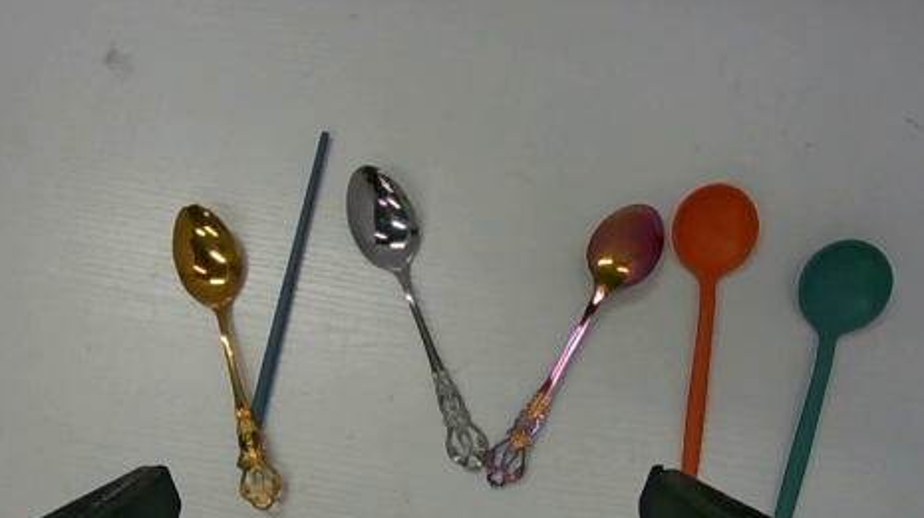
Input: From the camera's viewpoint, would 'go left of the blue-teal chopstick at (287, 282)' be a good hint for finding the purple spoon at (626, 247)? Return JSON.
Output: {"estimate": "no"}
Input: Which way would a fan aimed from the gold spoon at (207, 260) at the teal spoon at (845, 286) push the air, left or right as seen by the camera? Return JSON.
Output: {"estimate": "right"}
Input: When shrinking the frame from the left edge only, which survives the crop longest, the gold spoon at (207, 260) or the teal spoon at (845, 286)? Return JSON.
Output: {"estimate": "the teal spoon"}
